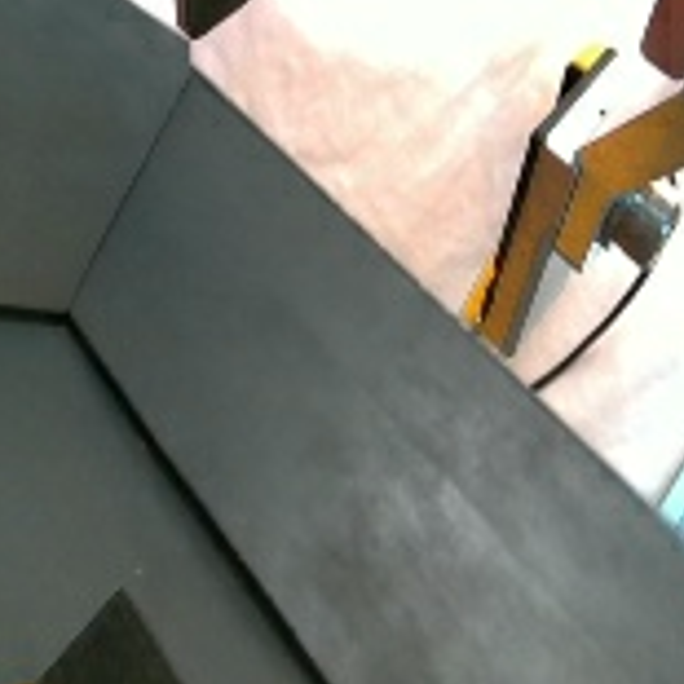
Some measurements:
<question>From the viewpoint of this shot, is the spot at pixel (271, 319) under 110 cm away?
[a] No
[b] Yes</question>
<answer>b</answer>
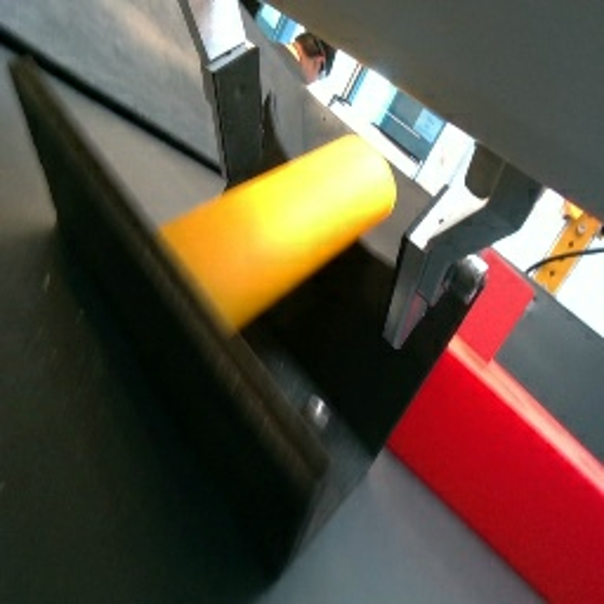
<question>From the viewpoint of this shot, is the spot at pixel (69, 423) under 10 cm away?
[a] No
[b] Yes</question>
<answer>b</answer>
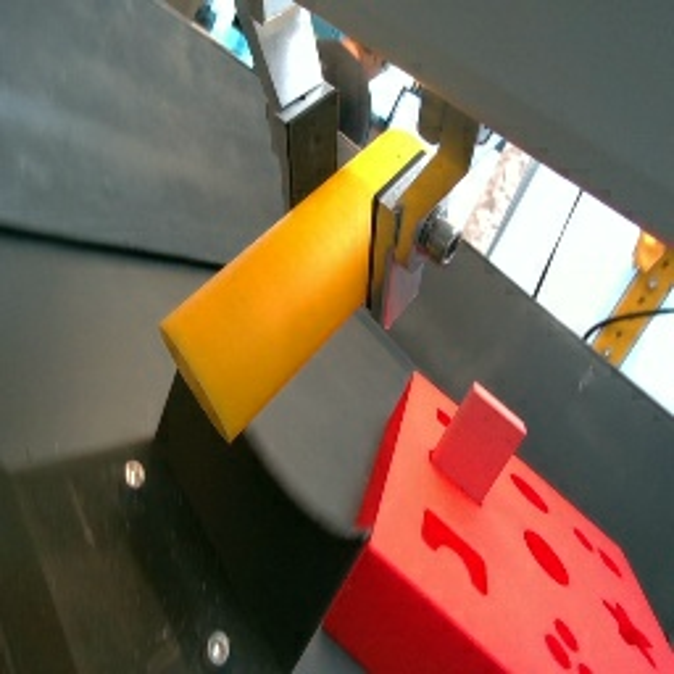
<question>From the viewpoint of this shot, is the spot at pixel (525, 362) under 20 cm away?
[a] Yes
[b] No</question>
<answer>b</answer>
